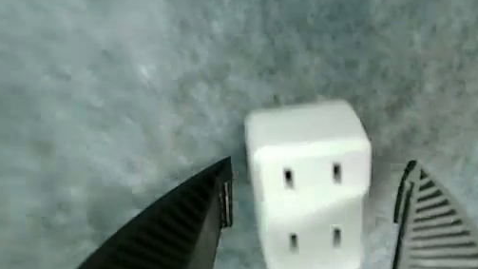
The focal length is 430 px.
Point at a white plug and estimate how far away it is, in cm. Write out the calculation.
Position in the image: (309, 150)
Opposite edges: (255, 199), (369, 183)
Span in the image = √((369 − 255)² + (199 − 183)²) = 115 px
Physical span ≈ 3.0 cm
Depth = focal length × physical span ÷ span in the image = 430 × 3.0 ÷ 115 = 11.2 cm
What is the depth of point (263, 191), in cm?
11.1
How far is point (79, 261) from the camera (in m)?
0.137
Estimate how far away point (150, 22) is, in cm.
9.9
